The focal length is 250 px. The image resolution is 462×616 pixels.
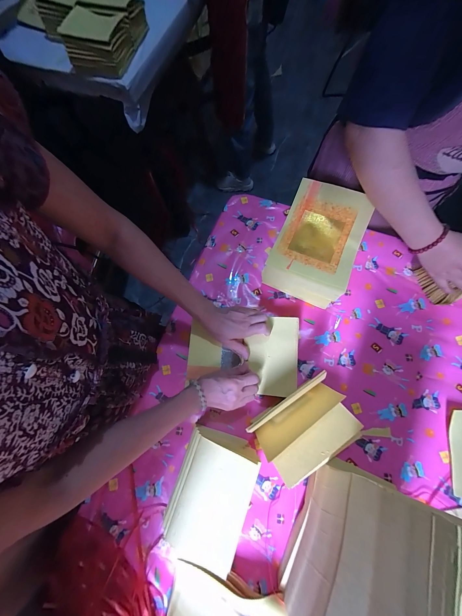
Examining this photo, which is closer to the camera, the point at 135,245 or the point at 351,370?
the point at 135,245

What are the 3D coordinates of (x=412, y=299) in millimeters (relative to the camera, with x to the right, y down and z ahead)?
(425, -19, 580)

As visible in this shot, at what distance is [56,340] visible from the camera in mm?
235

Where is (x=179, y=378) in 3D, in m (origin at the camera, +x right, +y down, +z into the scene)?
(-0.119, 0.161, 0.566)

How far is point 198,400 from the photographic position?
1.465ft

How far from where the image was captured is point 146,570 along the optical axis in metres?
0.47

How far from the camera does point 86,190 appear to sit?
31.5cm

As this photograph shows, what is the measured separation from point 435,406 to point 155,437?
1.850 feet

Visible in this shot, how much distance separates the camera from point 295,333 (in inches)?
20.18

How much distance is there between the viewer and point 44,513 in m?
0.26

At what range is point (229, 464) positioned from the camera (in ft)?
1.36

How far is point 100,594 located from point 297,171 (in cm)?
218.5

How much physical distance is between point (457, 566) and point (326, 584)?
0.790 feet

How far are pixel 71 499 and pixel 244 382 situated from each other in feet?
0.94

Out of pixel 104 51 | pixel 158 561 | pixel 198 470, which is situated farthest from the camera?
pixel 104 51

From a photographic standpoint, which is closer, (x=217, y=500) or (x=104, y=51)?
(x=217, y=500)

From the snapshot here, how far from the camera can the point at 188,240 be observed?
1524mm

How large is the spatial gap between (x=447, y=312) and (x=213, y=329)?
537 mm

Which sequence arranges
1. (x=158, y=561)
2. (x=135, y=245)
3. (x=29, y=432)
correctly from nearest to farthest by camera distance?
1. (x=29, y=432)
2. (x=135, y=245)
3. (x=158, y=561)

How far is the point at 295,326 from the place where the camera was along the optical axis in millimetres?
516

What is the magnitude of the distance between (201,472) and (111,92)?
109.7cm

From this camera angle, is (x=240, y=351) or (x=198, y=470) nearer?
(x=198, y=470)

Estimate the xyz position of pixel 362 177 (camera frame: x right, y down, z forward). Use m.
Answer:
(0.233, -0.231, 0.436)
